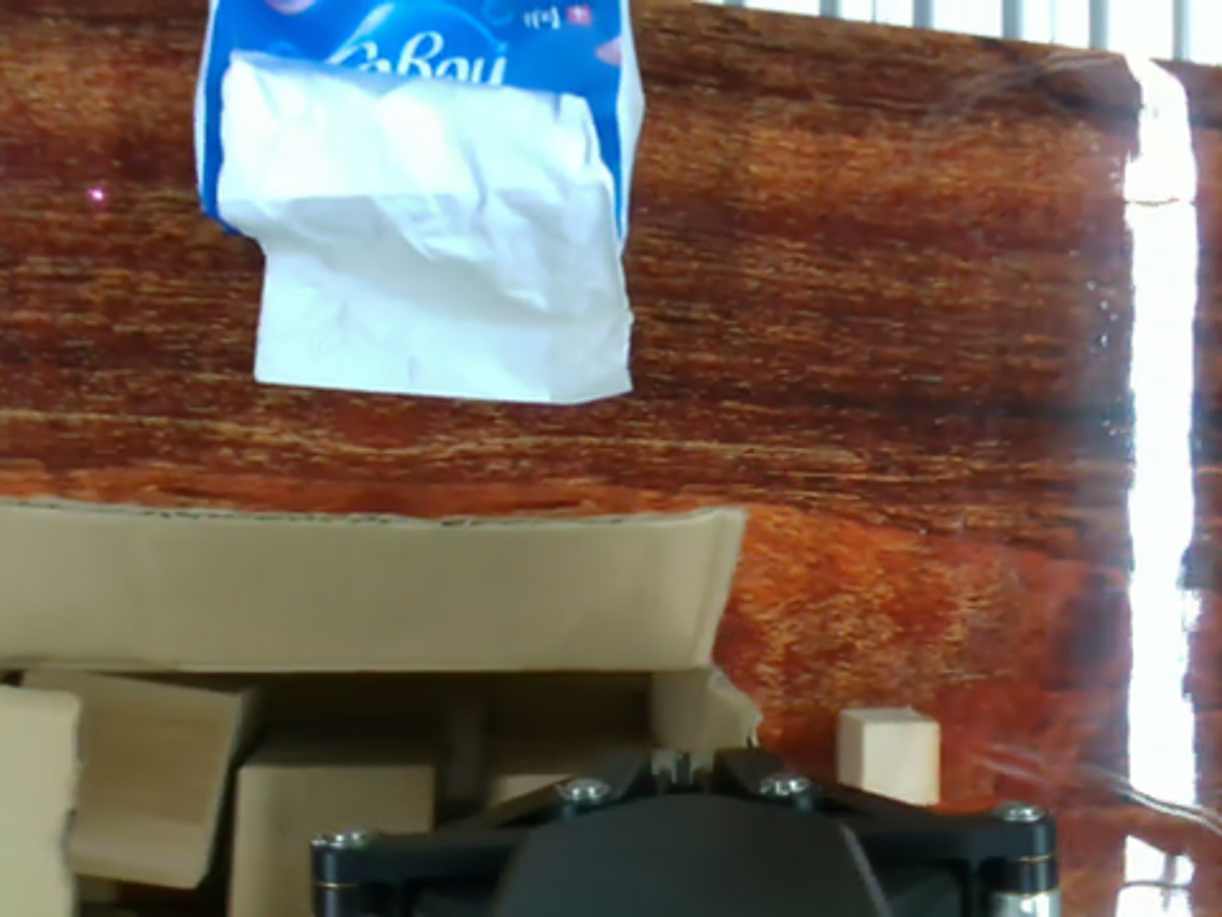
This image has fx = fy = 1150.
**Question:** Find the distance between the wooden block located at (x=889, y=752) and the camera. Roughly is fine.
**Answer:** The wooden block located at (x=889, y=752) sits about 43 cm away.

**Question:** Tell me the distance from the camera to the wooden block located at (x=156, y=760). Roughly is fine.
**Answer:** It's 35 cm away.

